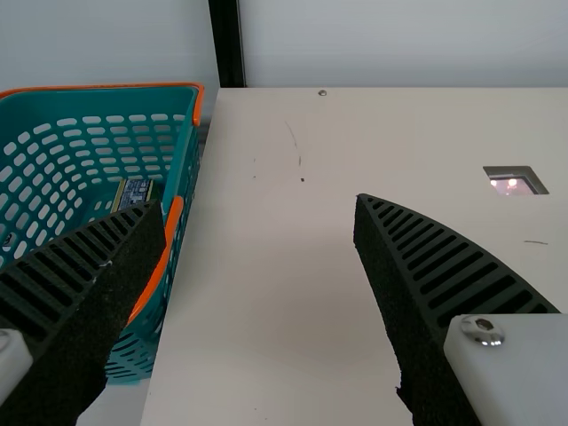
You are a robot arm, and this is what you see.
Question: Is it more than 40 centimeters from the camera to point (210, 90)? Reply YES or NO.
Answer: YES.

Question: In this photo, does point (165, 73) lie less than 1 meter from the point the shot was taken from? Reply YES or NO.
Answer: YES.

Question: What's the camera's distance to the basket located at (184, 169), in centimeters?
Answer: It's roughly 34.0 centimeters from the lens.

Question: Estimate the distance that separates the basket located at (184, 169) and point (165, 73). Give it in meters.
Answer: That's roughly 0.301 meters.

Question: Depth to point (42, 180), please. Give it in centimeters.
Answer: 46.0 centimeters or so.

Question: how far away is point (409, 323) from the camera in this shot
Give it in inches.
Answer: Close to 3.4 inches.

